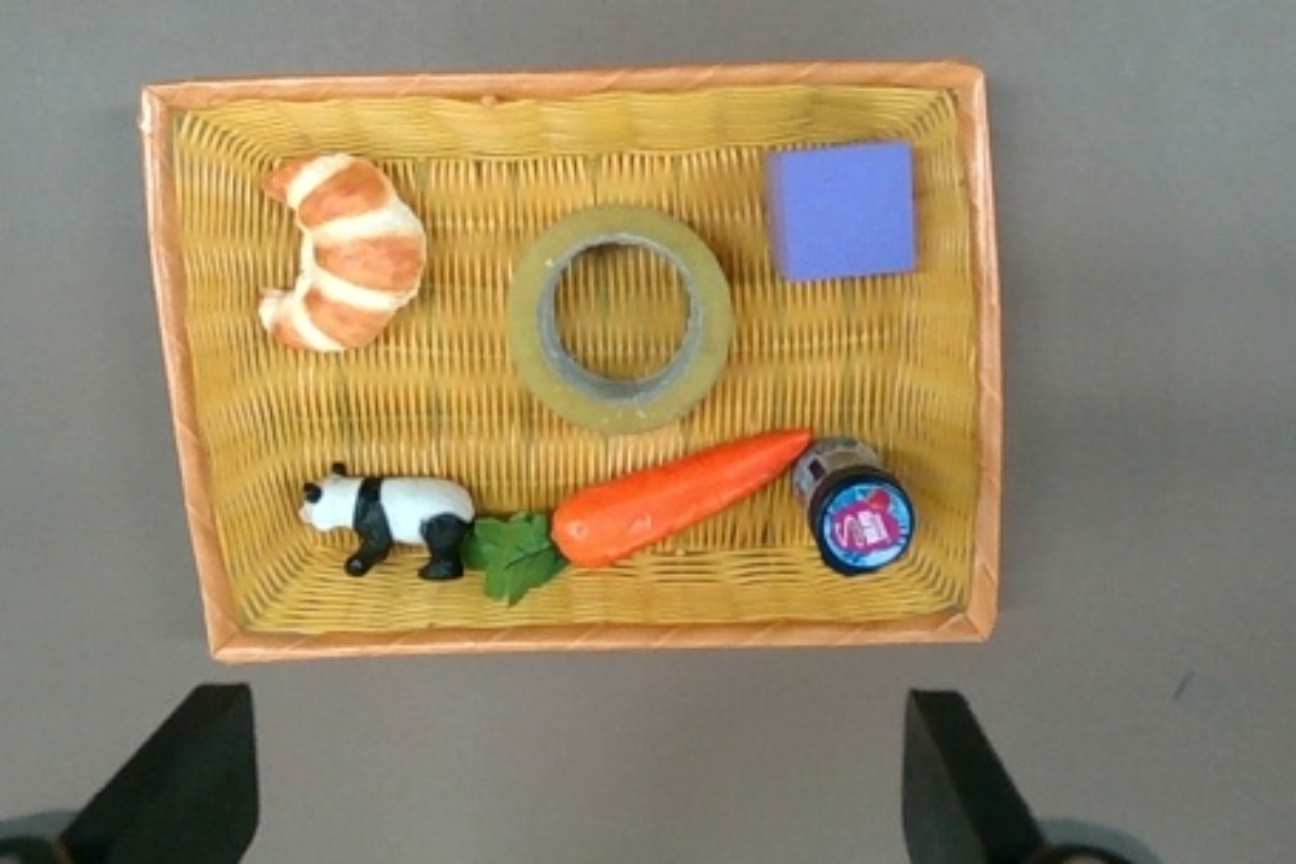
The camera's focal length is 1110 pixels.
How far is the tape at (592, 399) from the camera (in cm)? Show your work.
Real span ≈ 11.0 cm
Opposite edges: (621, 208), (621, 433)
Span in the image = 433 − 208 = 225 px
Depth = focal length × real span ÷ span in the image = 1110 × 11.0 ÷ 225 = 54.3 cm
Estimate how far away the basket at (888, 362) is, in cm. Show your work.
Real span ≈ 39.6 cm
Opposite edges: (170, 372), (999, 349)
Span in the image = √((999 − 170)² + (372 − 349)²) = 829 px
Depth = focal length × real span ÷ span in the image = 1110 × 39.6 ÷ 829 = 53.0 cm
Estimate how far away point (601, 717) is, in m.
0.622
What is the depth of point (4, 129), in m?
0.570
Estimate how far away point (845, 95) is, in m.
0.523
